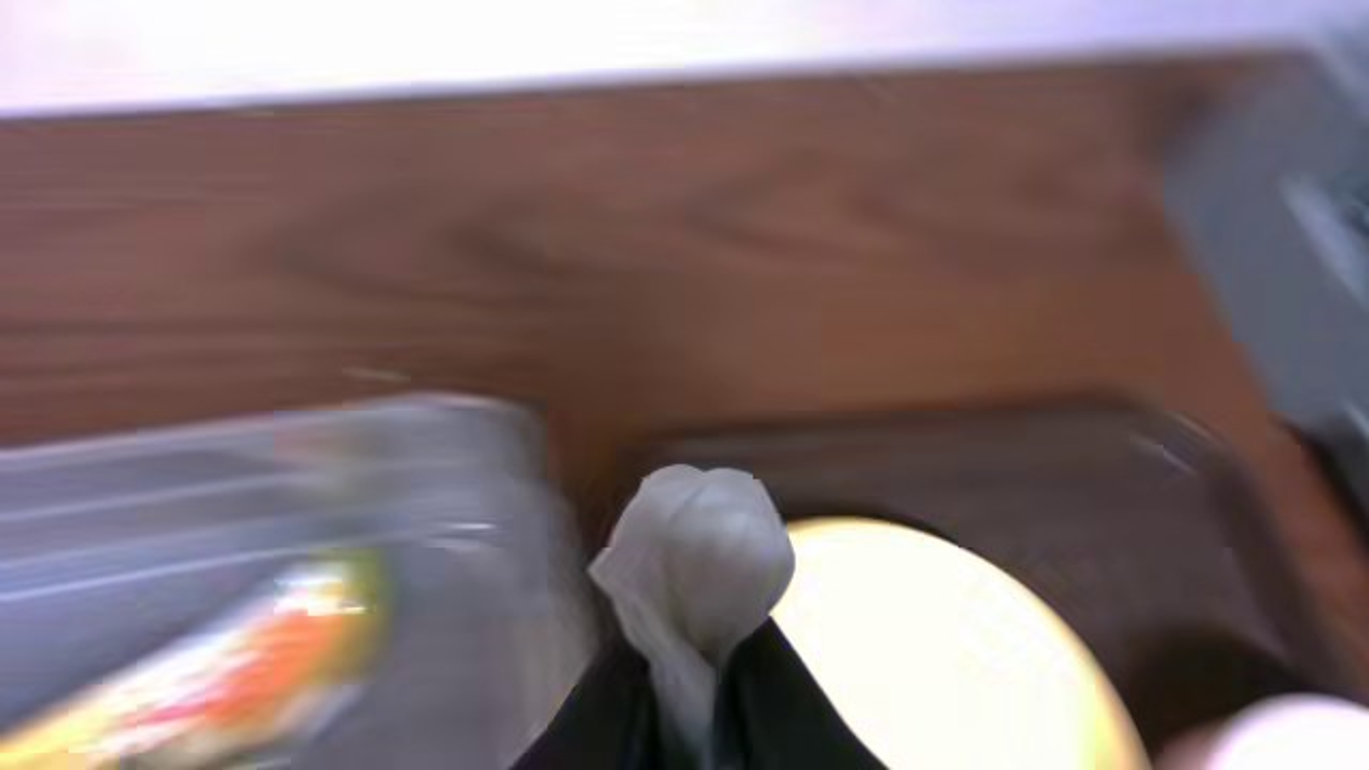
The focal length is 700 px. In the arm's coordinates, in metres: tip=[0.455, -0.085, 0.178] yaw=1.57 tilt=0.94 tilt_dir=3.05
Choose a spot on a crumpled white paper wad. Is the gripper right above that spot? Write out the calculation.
Crumpled white paper wad: at (696, 561)
Spot straight below the gripper: (683, 631)
Offset right in the picture ~ -0.002 m
Offset up in the picture ~ 0.004 m
Picture right, in the arm's axes = (cos(yaw), sin(yaw)) = (cos(1.57), sin(1.57)) = (0.001, 1.000)
Picture up, in the arm's axes = (-sin(yaw), cos(yaw)) = (-1.000, 0.001)
Move = offset right * picture right + offset up * picture up = -0.002 * (0.001, 1.000) + 0.004 * (-1.000, 0.001) = (-0.004, -0.002) m
Goal = tip + move = (0.455, -0.085) + (-0.004, -0.002) = (0.451, -0.087) m
Distance to move = sqrt((-0.004)**2 + (-0.002)**2) = 0.004 m
Lined up (within 0.02 m)? 0.004 < 0.02, so yes
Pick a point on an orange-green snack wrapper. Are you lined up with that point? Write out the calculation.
Orange-green snack wrapper: at (244, 655)
Spot straight below the gripper: (683, 631)
Offset right in the picture ~ -0.137 m
Offset up in the picture ~ 0.013 m, ignoring height (the point only appears below the landing spot because of the viewpoint)
Picture right, in the arm's axes = (cos(yaw), sin(yaw)) = (cos(1.57), sin(1.57)) = (0.001, 1.000)
Picture up, in the arm's axes = (-sin(yaw), cos(yaw)) = (-1.000, 0.001)
Move = offset right * picture right + offset up * picture up = -0.137 * (0.001, 1.000) + 0.013 * (-1.000, 0.001) = (-0.013, -0.137) m
Goal = tip + move = (0.455, -0.085) + (-0.013, -0.137) = (0.442, -0.222) m
Distance to move = sqrt((-0.013)**2 + (-0.137)**2) = 0.138 m
Lined up (within 0.02 m)? 0.138 >= 0.02, so no
